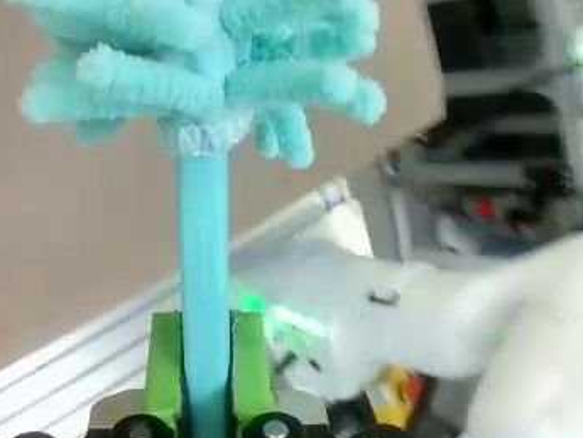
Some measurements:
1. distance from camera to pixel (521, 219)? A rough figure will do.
107 inches
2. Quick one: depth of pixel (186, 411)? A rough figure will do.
5 inches
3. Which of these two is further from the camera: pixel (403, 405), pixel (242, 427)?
pixel (403, 405)
